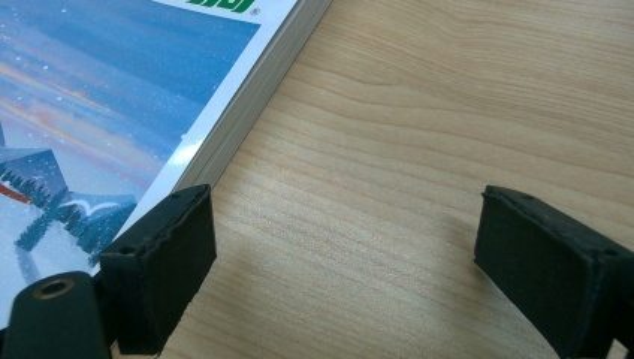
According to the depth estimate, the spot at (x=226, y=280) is 106 millimetres from the camera.
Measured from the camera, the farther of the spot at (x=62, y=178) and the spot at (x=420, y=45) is the spot at (x=420, y=45).
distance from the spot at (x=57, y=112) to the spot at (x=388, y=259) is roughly 128 millimetres
